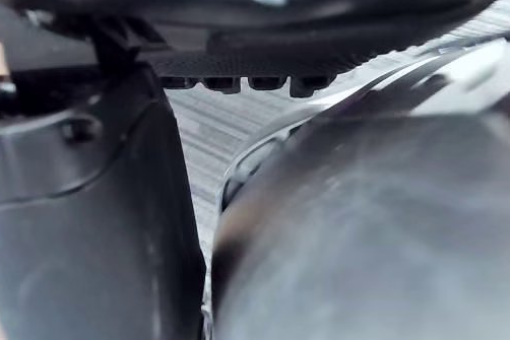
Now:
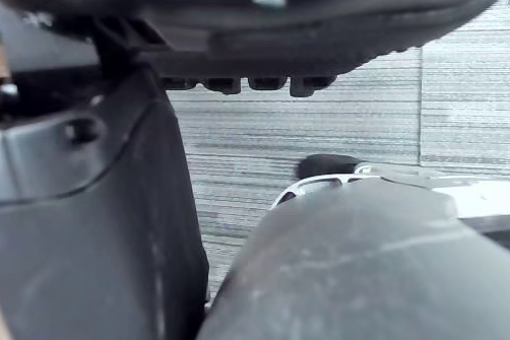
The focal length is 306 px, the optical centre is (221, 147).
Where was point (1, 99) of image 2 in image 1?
on the gripper
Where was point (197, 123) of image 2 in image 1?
hidden
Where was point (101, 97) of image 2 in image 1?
on the gripper
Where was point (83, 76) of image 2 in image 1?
on the gripper
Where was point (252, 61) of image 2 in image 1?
on the gripper
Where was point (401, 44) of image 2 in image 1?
on the gripper
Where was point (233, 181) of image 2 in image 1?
hidden
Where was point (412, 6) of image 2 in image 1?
on the gripper
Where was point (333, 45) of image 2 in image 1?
on the gripper
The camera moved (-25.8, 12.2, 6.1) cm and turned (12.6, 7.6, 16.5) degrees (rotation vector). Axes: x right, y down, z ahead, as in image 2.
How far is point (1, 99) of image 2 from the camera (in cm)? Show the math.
Same point in image 1: it moves with the camera, so can't triangulate
Depth by eye: about 5.0 cm
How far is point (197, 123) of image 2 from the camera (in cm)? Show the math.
Same point in image 1: hidden, so can't triangulate
Depth by eye: about 67.5 cm
